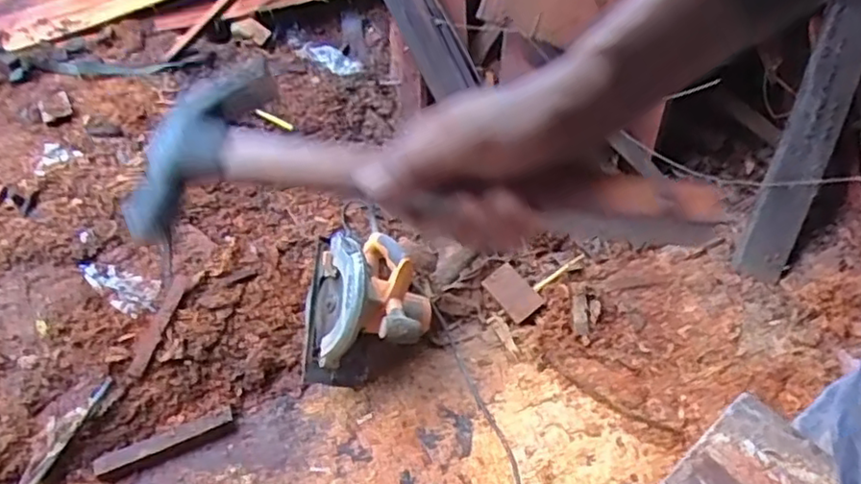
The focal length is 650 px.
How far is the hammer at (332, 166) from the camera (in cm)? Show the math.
Edges: (120, 207), (723, 211)
Physical size across the view ~ 32.9 cm
Apparent size = sqrt((723 - 120)**2 + (211 - 207)**2) = 603 px
Depth = focal length * physical size / apparent size = 650 * 32.9 / 603 = 35.5 cm
